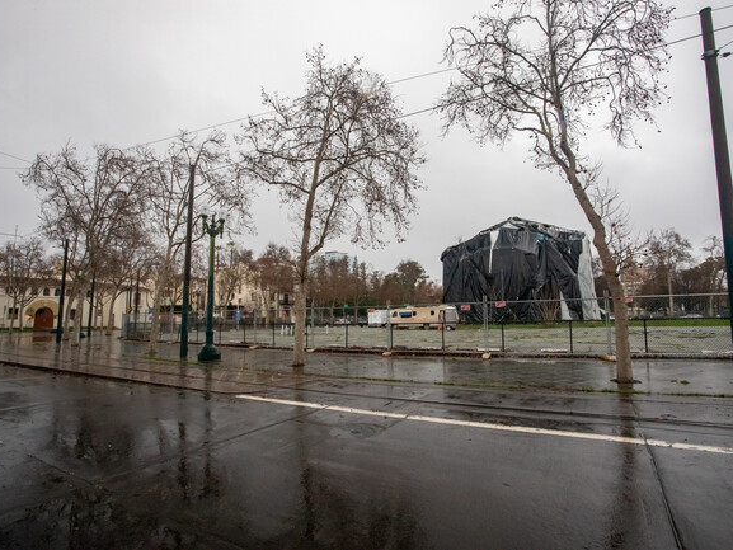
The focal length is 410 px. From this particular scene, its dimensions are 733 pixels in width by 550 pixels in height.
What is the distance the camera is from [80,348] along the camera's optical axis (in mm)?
22302

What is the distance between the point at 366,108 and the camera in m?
13.8

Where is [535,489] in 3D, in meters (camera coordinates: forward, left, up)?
(3.59, -1.51, -1.91)

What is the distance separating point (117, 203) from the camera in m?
25.9

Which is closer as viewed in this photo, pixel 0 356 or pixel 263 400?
pixel 263 400

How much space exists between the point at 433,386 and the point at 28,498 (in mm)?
7110

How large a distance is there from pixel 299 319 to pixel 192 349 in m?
9.67

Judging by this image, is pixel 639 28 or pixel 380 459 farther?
pixel 639 28

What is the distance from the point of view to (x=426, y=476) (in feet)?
13.0

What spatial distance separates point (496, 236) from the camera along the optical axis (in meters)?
47.8

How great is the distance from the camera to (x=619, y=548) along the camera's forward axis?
8.74ft

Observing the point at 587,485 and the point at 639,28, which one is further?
the point at 639,28

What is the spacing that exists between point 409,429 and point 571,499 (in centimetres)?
255

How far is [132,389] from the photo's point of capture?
9.48m

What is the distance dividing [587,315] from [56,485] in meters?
44.8

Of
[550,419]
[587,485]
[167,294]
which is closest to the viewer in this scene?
[587,485]

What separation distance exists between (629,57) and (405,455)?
10288mm

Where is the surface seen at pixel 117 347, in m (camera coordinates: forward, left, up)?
(23.43, 14.11, -4.12)

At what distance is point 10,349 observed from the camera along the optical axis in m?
21.0

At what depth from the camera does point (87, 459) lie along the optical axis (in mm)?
4639

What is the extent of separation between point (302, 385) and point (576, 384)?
6.20m

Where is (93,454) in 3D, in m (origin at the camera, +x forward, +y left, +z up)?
(4.80, 3.17, -2.08)

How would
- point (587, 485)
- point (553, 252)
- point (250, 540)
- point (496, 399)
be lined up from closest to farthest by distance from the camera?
point (250, 540)
point (587, 485)
point (496, 399)
point (553, 252)
